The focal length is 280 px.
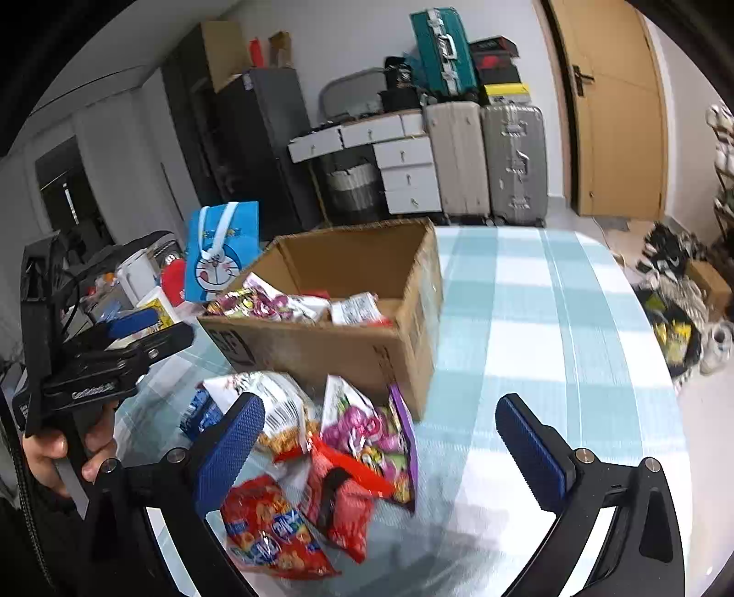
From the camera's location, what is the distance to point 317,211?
7.748 feet

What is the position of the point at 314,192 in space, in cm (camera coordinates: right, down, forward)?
(-57.0, -110.1, 226.3)

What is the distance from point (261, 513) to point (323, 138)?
6.914 feet

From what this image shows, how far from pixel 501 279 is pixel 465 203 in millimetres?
1547

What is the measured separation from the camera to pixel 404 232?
29.6cm

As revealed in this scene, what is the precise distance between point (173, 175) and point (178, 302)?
2.932m

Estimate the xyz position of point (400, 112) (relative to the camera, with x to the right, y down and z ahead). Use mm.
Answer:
(129, -1296, 1436)

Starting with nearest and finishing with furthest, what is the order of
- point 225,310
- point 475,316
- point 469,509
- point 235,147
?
point 469,509 → point 225,310 → point 475,316 → point 235,147

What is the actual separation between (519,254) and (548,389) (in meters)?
0.266

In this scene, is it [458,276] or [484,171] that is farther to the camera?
[484,171]

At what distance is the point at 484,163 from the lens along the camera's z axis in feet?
4.778

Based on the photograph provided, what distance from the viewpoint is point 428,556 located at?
0.140 meters

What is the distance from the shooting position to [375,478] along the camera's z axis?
0.152 meters

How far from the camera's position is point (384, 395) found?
210 millimetres

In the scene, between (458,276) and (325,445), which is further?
(458,276)

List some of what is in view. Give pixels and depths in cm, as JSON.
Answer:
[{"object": "box", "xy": [349, 340], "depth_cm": 18.0}]

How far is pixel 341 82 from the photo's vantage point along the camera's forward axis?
1795 mm

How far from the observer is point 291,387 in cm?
21.3
